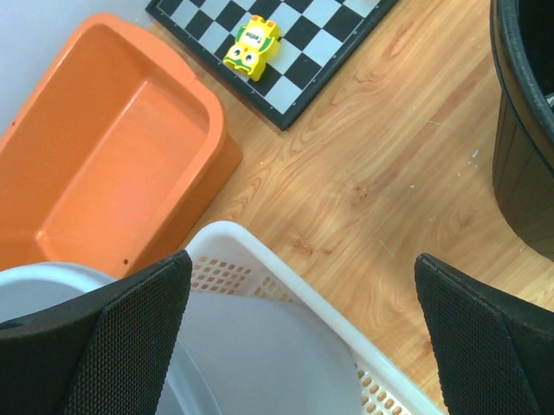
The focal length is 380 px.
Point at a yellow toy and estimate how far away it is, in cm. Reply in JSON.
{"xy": [254, 47], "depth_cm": 44.8}
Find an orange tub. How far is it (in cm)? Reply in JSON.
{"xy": [112, 163], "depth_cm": 54.3}
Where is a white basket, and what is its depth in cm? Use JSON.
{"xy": [239, 268], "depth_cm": 40.9}
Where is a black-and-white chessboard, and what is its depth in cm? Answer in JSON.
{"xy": [325, 26], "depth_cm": 44.0}
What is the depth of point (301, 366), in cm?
27.5
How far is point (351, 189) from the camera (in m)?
0.419
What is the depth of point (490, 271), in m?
0.358
